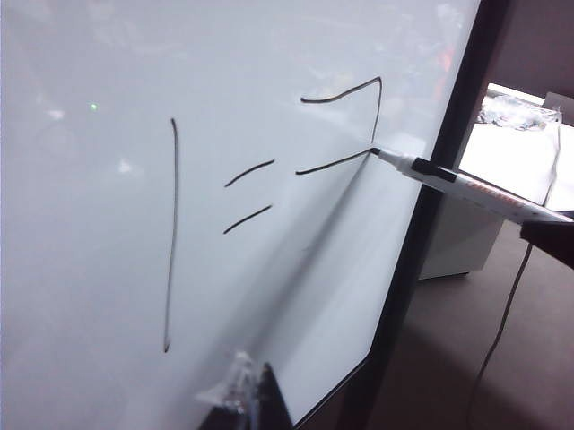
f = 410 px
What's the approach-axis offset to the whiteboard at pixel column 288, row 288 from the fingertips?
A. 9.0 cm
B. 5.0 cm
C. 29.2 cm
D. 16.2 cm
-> D
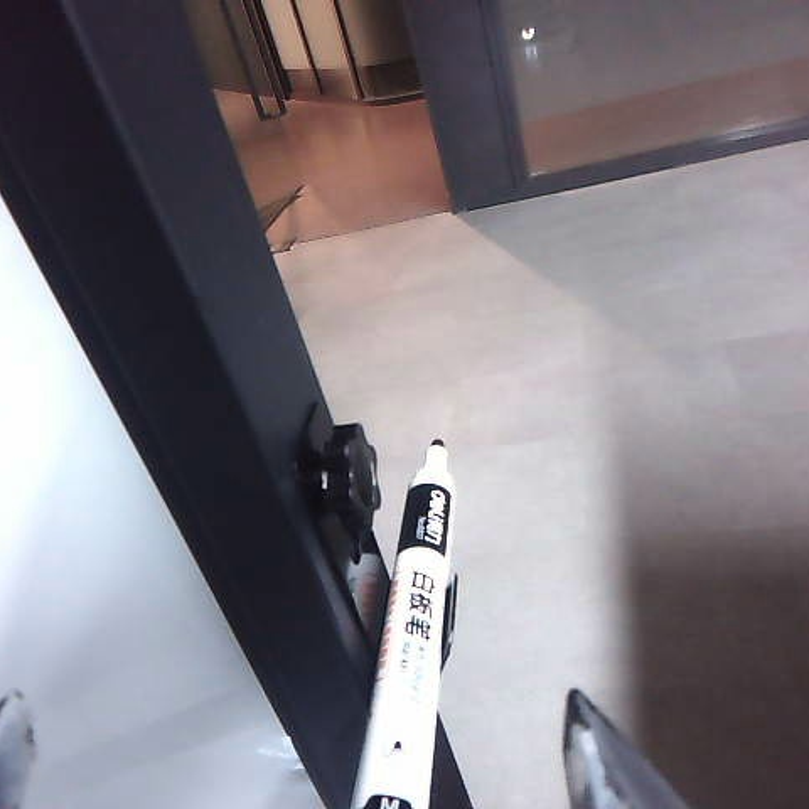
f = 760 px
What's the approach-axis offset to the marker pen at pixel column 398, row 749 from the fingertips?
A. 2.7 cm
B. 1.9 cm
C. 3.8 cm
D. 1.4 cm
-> C
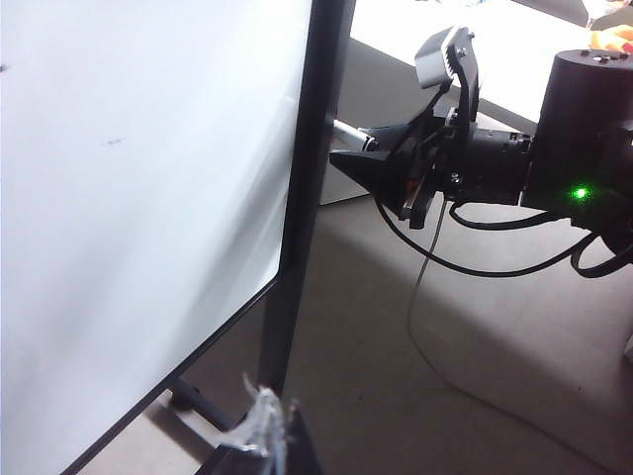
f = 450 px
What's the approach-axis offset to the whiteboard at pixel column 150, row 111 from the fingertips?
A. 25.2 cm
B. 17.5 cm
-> B
